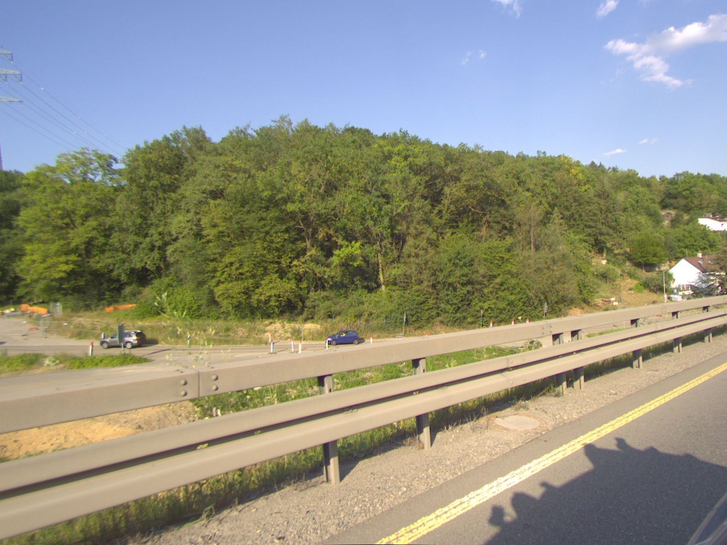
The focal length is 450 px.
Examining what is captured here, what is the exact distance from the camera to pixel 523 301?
60153 mm

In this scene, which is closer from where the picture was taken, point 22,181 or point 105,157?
point 22,181

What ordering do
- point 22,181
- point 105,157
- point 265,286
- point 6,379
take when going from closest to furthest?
point 6,379 < point 265,286 < point 22,181 < point 105,157

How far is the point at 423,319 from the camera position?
56443 mm

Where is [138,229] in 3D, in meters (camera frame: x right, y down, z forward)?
(-32.86, -6.07, 67.46)

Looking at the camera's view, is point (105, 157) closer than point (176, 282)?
No

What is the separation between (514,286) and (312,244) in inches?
1180

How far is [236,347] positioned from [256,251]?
38.3 feet

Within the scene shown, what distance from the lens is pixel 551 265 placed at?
61514mm

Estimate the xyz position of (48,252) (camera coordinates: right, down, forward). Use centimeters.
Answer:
(-4557, -285, 6723)

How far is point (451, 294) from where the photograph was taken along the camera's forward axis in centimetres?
5578

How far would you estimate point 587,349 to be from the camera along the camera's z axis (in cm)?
3936

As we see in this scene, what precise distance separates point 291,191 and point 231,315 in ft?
58.4

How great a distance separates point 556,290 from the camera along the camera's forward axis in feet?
208

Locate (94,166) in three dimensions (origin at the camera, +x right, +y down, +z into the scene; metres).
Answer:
(-41.33, -15.71, 70.94)

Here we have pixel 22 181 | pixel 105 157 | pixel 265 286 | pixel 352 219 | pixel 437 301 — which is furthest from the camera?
pixel 105 157

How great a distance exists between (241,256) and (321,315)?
12.0m

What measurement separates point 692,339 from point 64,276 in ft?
278

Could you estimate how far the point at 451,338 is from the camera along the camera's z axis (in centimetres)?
5192

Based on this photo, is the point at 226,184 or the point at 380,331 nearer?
the point at 380,331

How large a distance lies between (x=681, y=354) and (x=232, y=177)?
193ft

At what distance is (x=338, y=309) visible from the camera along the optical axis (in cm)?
5665

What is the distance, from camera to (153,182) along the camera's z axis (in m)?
65.8
